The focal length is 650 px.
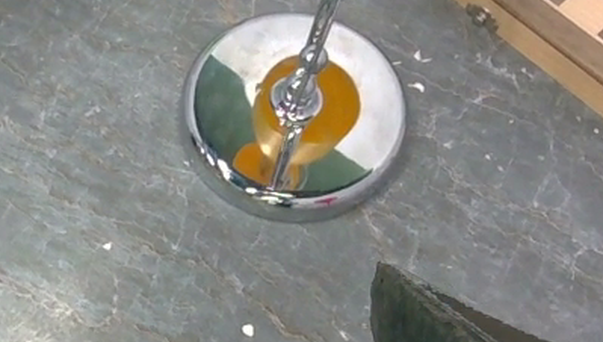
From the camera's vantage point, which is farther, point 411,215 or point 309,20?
point 309,20

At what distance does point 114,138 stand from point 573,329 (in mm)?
300

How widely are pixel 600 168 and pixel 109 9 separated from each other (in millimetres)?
344

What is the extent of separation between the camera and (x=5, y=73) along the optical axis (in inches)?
16.56

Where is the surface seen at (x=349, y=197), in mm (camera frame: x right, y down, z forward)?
(27, 16, 407)

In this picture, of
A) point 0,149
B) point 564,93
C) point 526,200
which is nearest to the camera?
point 0,149

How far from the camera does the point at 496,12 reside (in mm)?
483

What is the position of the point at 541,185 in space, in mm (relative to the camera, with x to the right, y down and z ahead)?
(149, 10, 446)

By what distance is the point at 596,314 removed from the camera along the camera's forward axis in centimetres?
41.4

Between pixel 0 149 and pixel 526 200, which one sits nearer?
pixel 0 149

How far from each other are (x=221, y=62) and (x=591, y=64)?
23.9 cm

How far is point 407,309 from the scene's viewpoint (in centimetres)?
13.0

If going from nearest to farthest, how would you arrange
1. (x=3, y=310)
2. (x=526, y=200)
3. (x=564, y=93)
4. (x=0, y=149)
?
(x=3, y=310)
(x=0, y=149)
(x=526, y=200)
(x=564, y=93)

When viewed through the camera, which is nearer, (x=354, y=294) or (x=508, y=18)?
(x=354, y=294)

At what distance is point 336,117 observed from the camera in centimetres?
41.8

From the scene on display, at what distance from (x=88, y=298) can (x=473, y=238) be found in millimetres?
237

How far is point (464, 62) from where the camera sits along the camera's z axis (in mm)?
478

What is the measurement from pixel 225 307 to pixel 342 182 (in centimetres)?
10.3

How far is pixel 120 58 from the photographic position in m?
0.44

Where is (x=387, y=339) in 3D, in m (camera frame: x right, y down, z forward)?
(0.018, 0.036, 0.143)

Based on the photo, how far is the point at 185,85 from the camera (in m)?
0.42

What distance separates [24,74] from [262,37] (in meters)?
0.16

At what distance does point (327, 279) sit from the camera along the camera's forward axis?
396 mm
